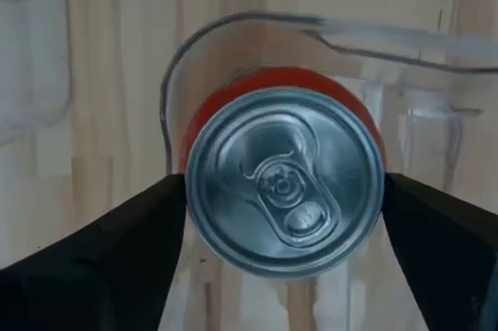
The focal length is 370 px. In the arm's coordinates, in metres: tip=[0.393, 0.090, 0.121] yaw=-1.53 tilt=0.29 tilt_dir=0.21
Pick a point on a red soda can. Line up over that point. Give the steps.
Red soda can: pixel (285, 181)
Where the gripper would land: (280, 193)
Error right in the image ≈ 0.001 m
Error up in the image ≈ 0.004 m
Image right, in the arm's axes = (cos(yaw), sin(yaw)) = (cos(-1.53), sin(-1.53)) = (0.041, -0.999)
Image up, in the arm's axes = (-sin(yaw), cos(yaw)) = (0.999, 0.041)
Move = error right * image right + error up * image up = 0.001 * (0.041, -0.999) + 0.004 * (0.999, 0.041) = (0.004, -0.001) m
Target = tip + move = (0.393, 0.090) + (0.004, -0.001) = (0.397, 0.089) m
Distance to move = sqrt(0.004^2 + (-0.001)^2) = 0.004 m
Lined up before the move (within 0.02 m)? 0.004 < 0.02, so yes
